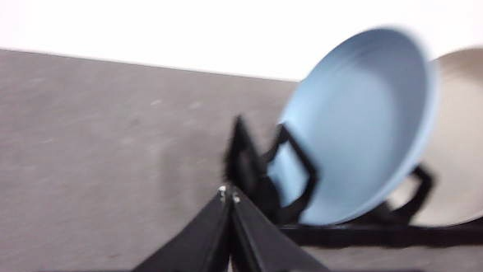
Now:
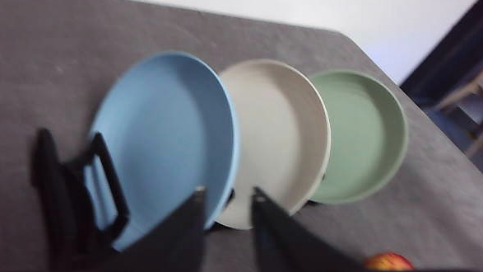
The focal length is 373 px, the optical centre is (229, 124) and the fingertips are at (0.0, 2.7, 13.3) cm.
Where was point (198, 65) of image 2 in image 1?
[393, 36]
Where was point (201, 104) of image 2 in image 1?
[391, 81]
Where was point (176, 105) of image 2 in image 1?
[364, 89]
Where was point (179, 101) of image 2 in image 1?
[366, 87]
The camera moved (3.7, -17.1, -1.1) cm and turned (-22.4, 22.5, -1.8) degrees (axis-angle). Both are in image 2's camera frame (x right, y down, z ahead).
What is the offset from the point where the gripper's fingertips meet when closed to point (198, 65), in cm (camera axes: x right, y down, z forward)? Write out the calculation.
Same point in image 1: (393, 36)
Lens distortion: small
Corrected for the turn = (393, 36) rotated by (22.4, -22.5, 1.8) degrees = (255, -123)
Parallax in y = -123 - 65 = -188 px
Pixels from centre = -123 - 124 = -247 px
Depth = (focal length * move down - pixels from centre * move ahead) / parallax = (373 * (-17.1) - (-247) * (-1.1)) / (-188) = (-6378.3 - 271.7) / (-188) = -6650 / (-188) = 35.4 cm
Right of the camera = (x - centre x) * depth / focal length = (198 - 229) * 35.4 / 373 = -2.9 cm
Down from the camera = (y - centre y) * depth / focal length = (65 - 124) * 35.4 / 373 = -5.6 cm
Offset = (right, down, depth) - fingertips = (-2.9, -5.6, 35.4) - (0.0, 2.7, 13.3) = (-2.9, -8.3, 22.1) cm
Between the fingers? no
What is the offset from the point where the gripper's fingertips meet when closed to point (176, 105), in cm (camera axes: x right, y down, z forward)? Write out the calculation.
Same point in image 1: (364, 89)
Lens distortion: small
Corrected for the turn = (364, 89) rotated by (22.4, -22.5, 1.8) degrees = (220, -64)
Parallax in y = -64 - 105 = -169 px
Pixels from centre = -64 - 124 = -188 px
Depth = (focal length * move down - pixels from centre * move ahead) / parallax = (373 * (-17.1) - (-188) * (-1.1)) / (-169) = (-6378.3 - 206.8) / (-169) = -6585.1 / (-169) = 39.0 cm
Right of the camera = (x - centre x) * depth / focal length = (176 - 229) * 39.0 / 373 = -5.5 cm
Down from the camera = (y - centre y) * depth / focal length = (105 - 124) * 39.0 / 373 = -2.0 cm
Offset = (right, down, depth) - fingertips = (-5.5, -2.0, 39.0) - (0.0, 2.7, 13.3) = (-5.5, -4.7, 25.7) cm
Between the fingers? no
